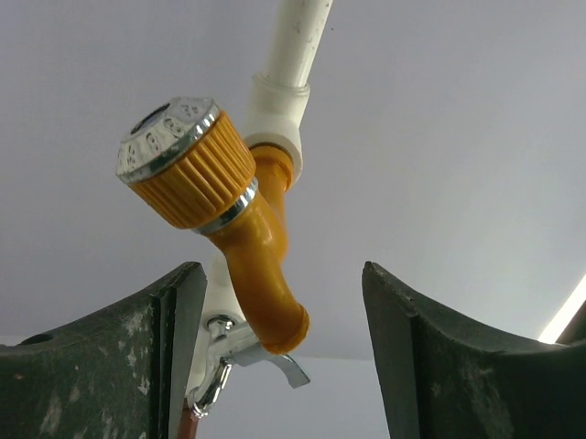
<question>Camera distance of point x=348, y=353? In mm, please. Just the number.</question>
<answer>797</answer>
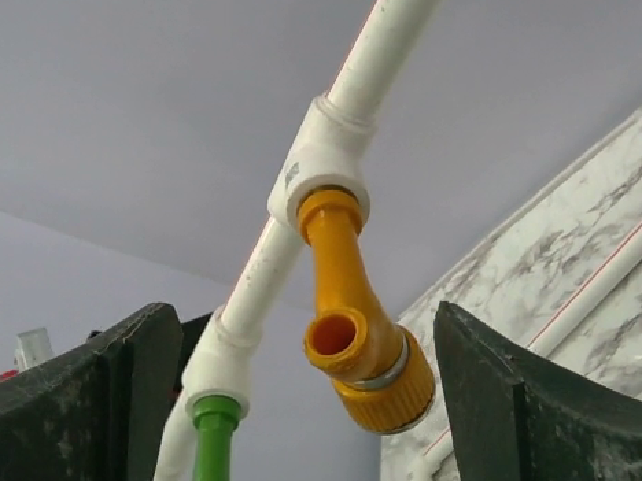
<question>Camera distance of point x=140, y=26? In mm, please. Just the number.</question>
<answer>607</answer>
